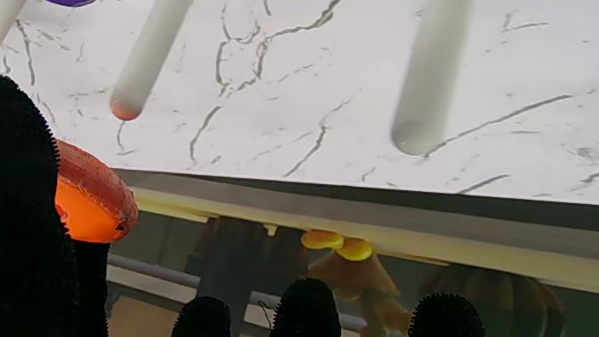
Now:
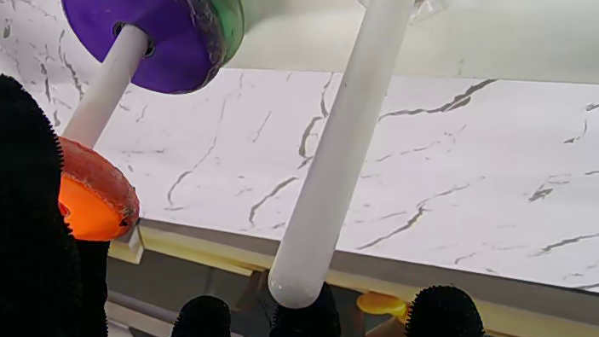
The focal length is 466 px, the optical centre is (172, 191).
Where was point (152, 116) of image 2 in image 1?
[90, 54]
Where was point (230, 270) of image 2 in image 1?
[187, 219]
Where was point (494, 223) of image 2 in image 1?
[381, 134]
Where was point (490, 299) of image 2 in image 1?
[415, 228]
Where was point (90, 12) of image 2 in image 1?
out of view
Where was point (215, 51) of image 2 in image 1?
out of view
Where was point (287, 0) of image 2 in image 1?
out of view
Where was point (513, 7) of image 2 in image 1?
out of view
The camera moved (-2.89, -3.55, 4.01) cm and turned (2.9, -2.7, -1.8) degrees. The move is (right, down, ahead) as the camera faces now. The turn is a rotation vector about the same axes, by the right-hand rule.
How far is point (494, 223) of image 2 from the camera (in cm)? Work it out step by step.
Match in image 1: (381, 134)
Lens distortion: small
Corrected for the turn = (381, 134) rotated by (-2.9, 2.7, 1.8) degrees = (408, 164)
Disparity in x = 408 − 494 = -86 px
Pixels from centre = 408 − 172 = 236 px
Depth = (focal length × move right − pixels from centre × move ahead) ÷ disparity = (466 × (-2.89) − 236 × 4.01) ÷ (-86) = (-1346.74 − 946.36) ÷ (-86) = -2293.1 ÷ (-86) = 26.7 cm
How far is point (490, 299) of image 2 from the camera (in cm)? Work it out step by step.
Match in image 1: (415, 228)
Lens distortion: small
Corrected for the turn = (415, 228) rotated by (-2.9, 2.7, 1.8) degrees = (443, 261)
Disparity in x = 443 − 490 = -47 px
Pixels from centre = 443 − 172 = 271 px
Depth = (focal length × move right − pixels from centre × move ahead) ÷ disparity = (466 × (-2.89) − 271 × 4.01) ÷ (-47) = (-1346.74 − 1086.71) ÷ (-47) = -2433.45 ÷ (-47) = 51.8 cm
